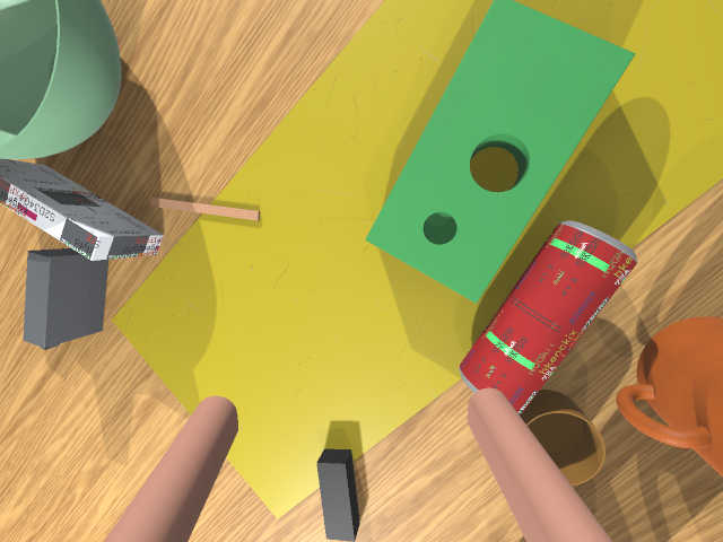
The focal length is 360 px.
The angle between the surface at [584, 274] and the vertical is 84 degrees.
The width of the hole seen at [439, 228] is 2.3 cm.
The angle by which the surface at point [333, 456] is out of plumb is 0 degrees.
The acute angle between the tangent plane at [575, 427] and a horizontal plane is 1 degree.
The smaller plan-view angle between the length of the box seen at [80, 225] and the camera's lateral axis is 27 degrees.
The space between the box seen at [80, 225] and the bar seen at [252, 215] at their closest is 2.0 cm.
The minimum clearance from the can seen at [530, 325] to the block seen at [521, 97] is 1.8 cm.
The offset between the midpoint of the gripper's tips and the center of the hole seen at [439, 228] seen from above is 5.0 cm.
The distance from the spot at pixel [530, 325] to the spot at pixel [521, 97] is 14.8 cm.
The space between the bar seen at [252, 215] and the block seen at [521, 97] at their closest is 10.7 cm.
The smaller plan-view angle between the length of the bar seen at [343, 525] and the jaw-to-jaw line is 85 degrees.
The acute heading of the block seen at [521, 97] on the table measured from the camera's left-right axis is 61 degrees.
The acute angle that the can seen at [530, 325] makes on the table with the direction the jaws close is 59 degrees.
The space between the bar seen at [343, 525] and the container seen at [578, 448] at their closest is 14.1 cm.
